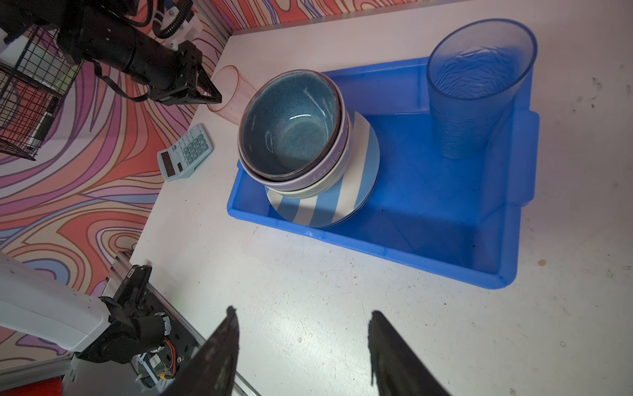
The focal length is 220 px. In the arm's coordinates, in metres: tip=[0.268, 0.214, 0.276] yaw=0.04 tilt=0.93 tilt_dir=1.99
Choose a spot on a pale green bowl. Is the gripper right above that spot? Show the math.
Pale green bowl: pixel (321, 188)
Spot straight below the gripper: (382, 298)
Gap right in the image: about -0.049 m
Gap up in the image: about 0.131 m
Image right, in the arm's axes = (cos(yaw), sin(yaw)) = (cos(0.04), sin(0.04)) = (0.999, 0.040)
Image up, in the arm's axes = (-sin(yaw), cos(yaw)) = (-0.040, 0.999)
Move = gap right * image right + gap up * image up = -0.049 * (0.999, 0.040) + 0.131 * (-0.040, 0.999) = (-0.054, 0.129) m
Goal = tip + move = (0.268, 0.214) + (-0.054, 0.129) = (0.214, 0.343) m
Distance to move = sqrt((-0.054)^2 + 0.129^2) = 0.140 m
Lined up (within 0.02 m)? 0.140 >= 0.02, so no
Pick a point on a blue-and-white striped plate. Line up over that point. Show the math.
Blue-and-white striped plate: pixel (342, 202)
Spot straight below the gripper: (382, 298)
Gap right in the image: about -0.036 m
Gap up in the image: about 0.127 m
Image right, in the arm's axes = (cos(yaw), sin(yaw)) = (cos(0.04), sin(0.04)) = (0.999, 0.040)
Image up, in the arm's axes = (-sin(yaw), cos(yaw)) = (-0.040, 0.999)
Move = gap right * image right + gap up * image up = -0.036 * (0.999, 0.040) + 0.127 * (-0.040, 0.999) = (-0.041, 0.125) m
Goal = tip + move = (0.268, 0.214) + (-0.041, 0.125) = (0.227, 0.339) m
Distance to move = sqrt((-0.041)^2 + 0.125^2) = 0.132 m
Lined up before moving (within 0.02 m)? 0.132 >= 0.02, so no
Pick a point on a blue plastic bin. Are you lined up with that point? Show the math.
Blue plastic bin: pixel (376, 247)
Spot straight below the gripper: (382, 298)
Gap right in the image: about 0.013 m (as if seen from straight overhead; perspective puts the point's pixel left of the landing spot)
Gap up in the image: about 0.053 m
Image right, in the arm's axes = (cos(yaw), sin(yaw)) = (cos(0.04), sin(0.04)) = (0.999, 0.040)
Image up, in the arm's axes = (-sin(yaw), cos(yaw)) = (-0.040, 0.999)
Move = gap right * image right + gap up * image up = 0.013 * (0.999, 0.040) + 0.053 * (-0.040, 0.999) = (0.011, 0.053) m
Goal = tip + move = (0.268, 0.214) + (0.011, 0.053) = (0.279, 0.267) m
Distance to move = sqrt(0.011^2 + 0.053^2) = 0.054 m
Lined up (within 0.02 m)? 0.054 >= 0.02, so no
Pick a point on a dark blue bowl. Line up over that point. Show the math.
Dark blue bowl: pixel (291, 126)
Spot straight below the gripper: (382, 298)
Gap right in the image: about -0.092 m
Gap up in the image: about 0.235 m
Image right, in the arm's axes = (cos(yaw), sin(yaw)) = (cos(0.04), sin(0.04)) = (0.999, 0.040)
Image up, in the arm's axes = (-sin(yaw), cos(yaw)) = (-0.040, 0.999)
Move = gap right * image right + gap up * image up = -0.092 * (0.999, 0.040) + 0.235 * (-0.040, 0.999) = (-0.101, 0.231) m
Goal = tip + move = (0.268, 0.214) + (-0.101, 0.231) = (0.167, 0.445) m
Distance to move = sqrt((-0.101)^2 + 0.231^2) = 0.252 m
Lined up before moving (within 0.02 m)? 0.252 >= 0.02, so no
